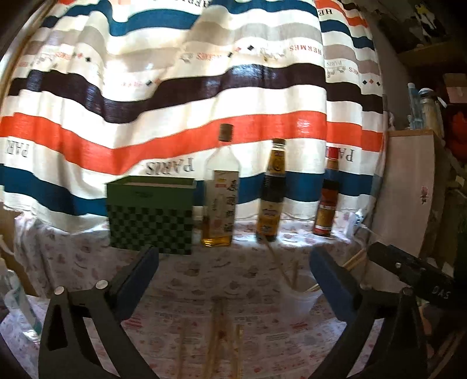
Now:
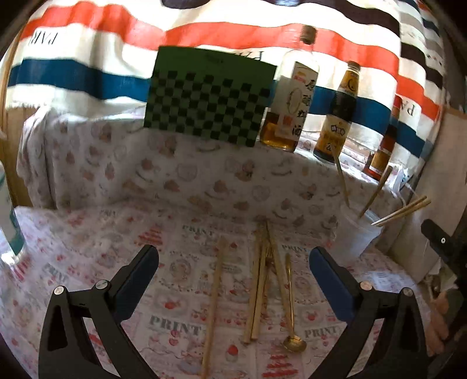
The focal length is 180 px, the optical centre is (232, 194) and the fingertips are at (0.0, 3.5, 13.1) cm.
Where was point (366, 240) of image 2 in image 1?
[309, 302]
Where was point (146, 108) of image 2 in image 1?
[109, 231]
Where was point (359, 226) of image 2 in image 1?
[296, 296]
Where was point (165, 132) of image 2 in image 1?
[127, 250]
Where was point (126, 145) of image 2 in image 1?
[102, 256]
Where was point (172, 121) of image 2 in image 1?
[129, 243]
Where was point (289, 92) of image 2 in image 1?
[213, 200]
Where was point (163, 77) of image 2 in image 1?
[114, 210]
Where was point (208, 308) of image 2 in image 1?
[175, 368]
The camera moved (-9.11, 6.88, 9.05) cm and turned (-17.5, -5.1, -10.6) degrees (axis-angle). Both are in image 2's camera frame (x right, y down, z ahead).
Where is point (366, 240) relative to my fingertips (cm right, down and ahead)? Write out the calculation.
In image 1: (309, 302)
Lens distortion: too large to triangulate
Depth ≈ 24.3 cm
Right of the camera ≈ 23.5 cm
Down from the camera ≈ 8.1 cm
Offset = (right, down, depth) - fingertips = (23.5, 8.1, 24.3) - (0.0, 3.5, 13.1) = (23.5, 4.6, 11.2) cm
Between the fingers? no
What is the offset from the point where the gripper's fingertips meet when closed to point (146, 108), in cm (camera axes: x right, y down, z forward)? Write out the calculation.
In image 1: (109, 231)
Lens distortion: too large to triangulate
Depth ≈ 22.1 cm
Right of the camera ≈ -12.8 cm
Down from the camera ≈ -12.8 cm
Offset = (right, down, depth) - fingertips = (-12.8, -12.8, 22.1) - (0.0, 3.5, 13.1) = (-12.8, -16.3, 9.0) cm
Between the fingers? no
